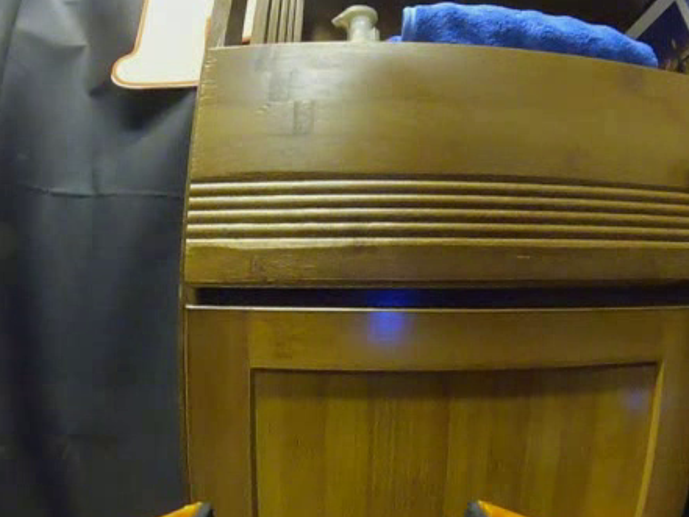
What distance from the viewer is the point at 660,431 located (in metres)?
0.218

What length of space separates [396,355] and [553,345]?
78mm

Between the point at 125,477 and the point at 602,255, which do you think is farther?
the point at 125,477

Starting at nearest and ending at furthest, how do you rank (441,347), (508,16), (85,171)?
(441,347) < (508,16) < (85,171)

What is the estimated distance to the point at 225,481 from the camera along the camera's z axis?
0.218 meters

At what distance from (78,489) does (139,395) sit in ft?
0.634

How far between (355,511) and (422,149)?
20.7 cm

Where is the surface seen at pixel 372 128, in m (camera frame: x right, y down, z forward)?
(0.014, -0.073, 0.239)

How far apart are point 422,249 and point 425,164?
47 mm

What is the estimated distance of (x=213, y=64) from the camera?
0.817 feet

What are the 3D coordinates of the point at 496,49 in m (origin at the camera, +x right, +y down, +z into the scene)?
(0.083, -0.132, 0.245)

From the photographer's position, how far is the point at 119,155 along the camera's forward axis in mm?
654

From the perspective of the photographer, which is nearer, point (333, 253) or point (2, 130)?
point (333, 253)

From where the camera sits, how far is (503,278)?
225 millimetres

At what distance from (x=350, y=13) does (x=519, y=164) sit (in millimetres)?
395

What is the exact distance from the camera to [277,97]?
0.244m

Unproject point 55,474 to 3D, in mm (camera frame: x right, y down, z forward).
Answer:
(-399, 332, 544)

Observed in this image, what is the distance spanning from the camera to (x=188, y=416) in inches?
8.68

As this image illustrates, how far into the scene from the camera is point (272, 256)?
228 mm

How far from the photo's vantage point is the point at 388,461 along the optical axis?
22.2 cm

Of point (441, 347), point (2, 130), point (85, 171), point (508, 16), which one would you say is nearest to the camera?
point (441, 347)

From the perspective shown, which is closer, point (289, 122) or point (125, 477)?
point (289, 122)

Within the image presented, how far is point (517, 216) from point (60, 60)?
2.408 ft
